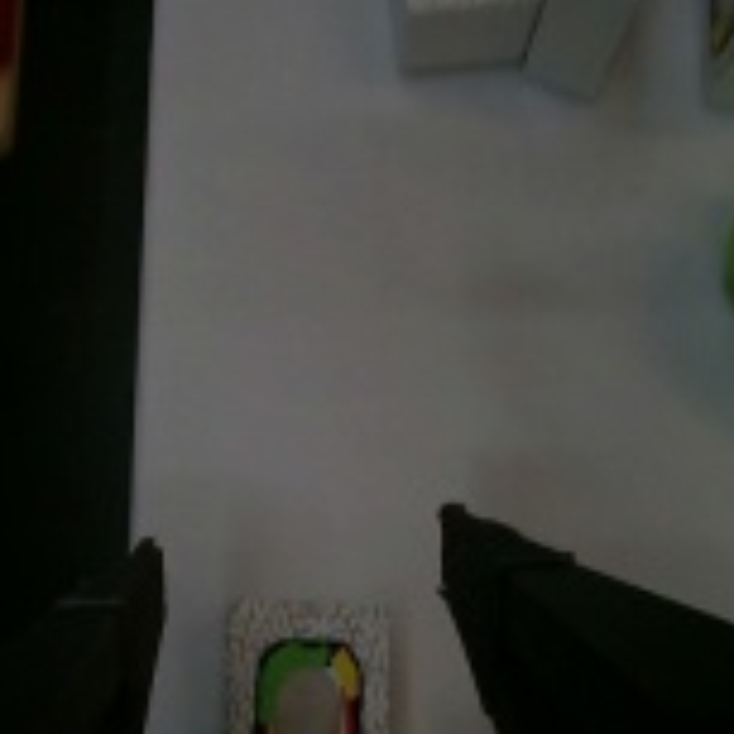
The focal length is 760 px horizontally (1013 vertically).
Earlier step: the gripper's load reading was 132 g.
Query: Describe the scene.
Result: A dim, blurry view looks down on a pale surface with a dark area along its left side. Two dark gripper fingers reach in from the bottom, with a speckled item bearing a colourful design between them. Pale box-like objects sit at the top, and something green is cut off at the right edge.
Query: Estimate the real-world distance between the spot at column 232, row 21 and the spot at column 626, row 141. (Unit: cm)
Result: 16.0 cm.
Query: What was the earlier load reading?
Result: 132 g
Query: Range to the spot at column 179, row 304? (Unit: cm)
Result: 27.6 cm.
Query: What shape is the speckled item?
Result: Roughly rectangular
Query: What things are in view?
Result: Two dark gripper fingers, a speckled item with a colourful design, pale box-like objects, a partly visible green item and a pale surface.
